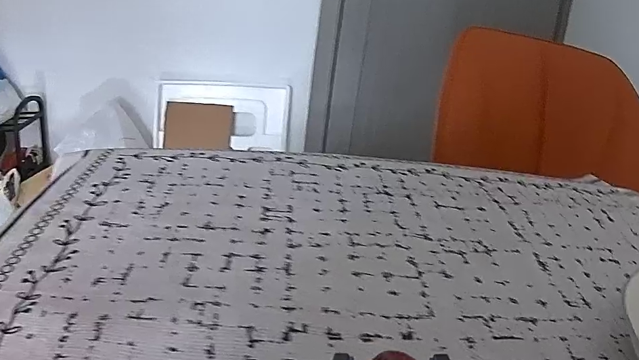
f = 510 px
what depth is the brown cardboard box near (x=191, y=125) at 1571 mm
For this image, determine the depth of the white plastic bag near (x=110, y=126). 1390 mm
